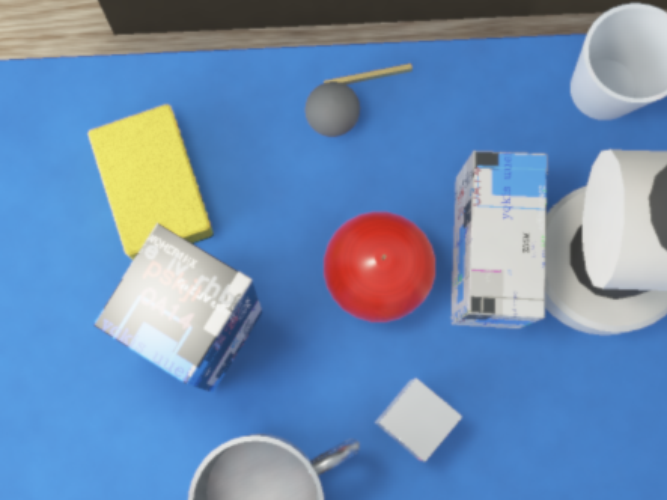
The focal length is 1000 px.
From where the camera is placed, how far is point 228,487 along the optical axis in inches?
29.68

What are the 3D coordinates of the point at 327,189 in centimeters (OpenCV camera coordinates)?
(-0.5, -4.8, 79.9)

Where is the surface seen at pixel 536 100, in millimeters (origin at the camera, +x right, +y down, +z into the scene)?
(159, -118, 817)

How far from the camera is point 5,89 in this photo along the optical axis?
80.4cm

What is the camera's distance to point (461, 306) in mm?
738

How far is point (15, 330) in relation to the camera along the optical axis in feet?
2.531

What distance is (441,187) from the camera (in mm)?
803

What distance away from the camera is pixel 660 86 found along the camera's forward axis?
77.0 cm

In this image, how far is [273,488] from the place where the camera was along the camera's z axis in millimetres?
755

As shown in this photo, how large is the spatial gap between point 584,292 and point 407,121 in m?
0.190

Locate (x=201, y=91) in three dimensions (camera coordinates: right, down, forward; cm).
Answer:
(-10.7, -12.9, 80.9)

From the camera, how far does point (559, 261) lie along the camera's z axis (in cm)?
76.0

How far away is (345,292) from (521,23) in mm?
960

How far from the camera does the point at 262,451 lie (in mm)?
759

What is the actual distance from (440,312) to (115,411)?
263 millimetres
